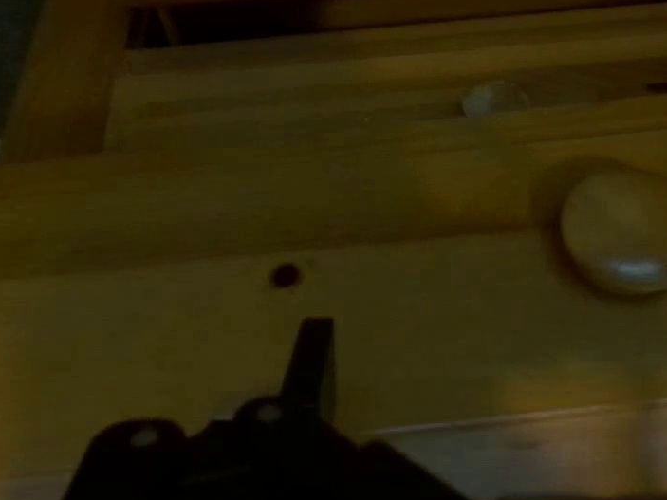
| depth reading for the point at (398, 320) | 0.22 m |
| deeper of the point at (410, 90) and the point at (163, 209) | the point at (410, 90) |
| point-to-point distance the point at (490, 416)–the point at (163, 209) | 0.14 m |
